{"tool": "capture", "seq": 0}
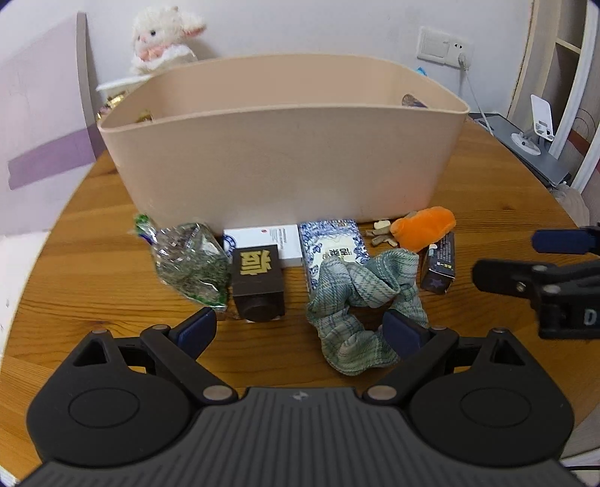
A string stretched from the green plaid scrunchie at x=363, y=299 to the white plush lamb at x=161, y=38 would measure 0.535 meters.
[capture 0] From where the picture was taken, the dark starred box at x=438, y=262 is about 0.193 meters away.
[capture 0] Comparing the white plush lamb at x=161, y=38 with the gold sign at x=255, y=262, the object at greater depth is the white plush lamb.
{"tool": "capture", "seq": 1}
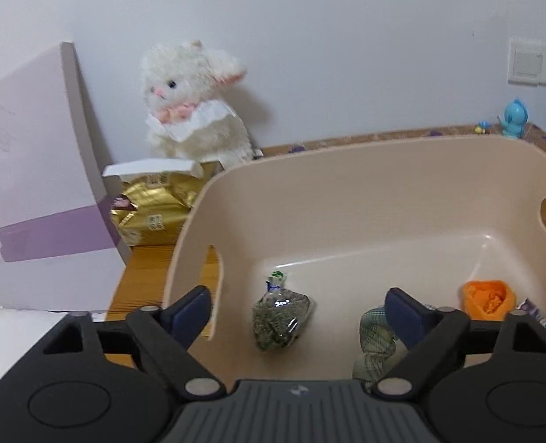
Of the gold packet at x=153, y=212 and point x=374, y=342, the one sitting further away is the gold packet at x=153, y=212.
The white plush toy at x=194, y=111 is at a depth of 0.406 meters.
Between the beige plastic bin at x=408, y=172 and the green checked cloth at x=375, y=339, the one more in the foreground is the green checked cloth.
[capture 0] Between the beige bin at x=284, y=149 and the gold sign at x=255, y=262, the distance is 0.078 meters.
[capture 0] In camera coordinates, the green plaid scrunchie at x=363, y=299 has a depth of 0.155 meters.
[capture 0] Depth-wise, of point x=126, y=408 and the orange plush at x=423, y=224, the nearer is point x=126, y=408.
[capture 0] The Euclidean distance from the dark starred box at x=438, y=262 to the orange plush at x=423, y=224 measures 0.033 meters.
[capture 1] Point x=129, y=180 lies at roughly 0.390 meters from the camera.
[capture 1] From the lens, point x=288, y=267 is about 0.321 meters away.
